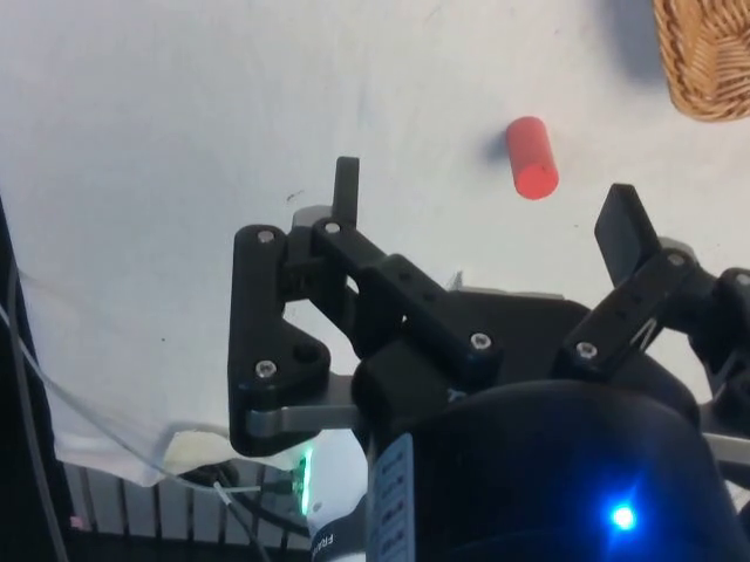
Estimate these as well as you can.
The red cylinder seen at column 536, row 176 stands 2.5 inches high.
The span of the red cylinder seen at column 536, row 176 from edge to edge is 1.0 inches.
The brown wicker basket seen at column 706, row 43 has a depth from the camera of 17.5 inches.
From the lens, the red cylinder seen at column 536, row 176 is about 18.1 inches away.
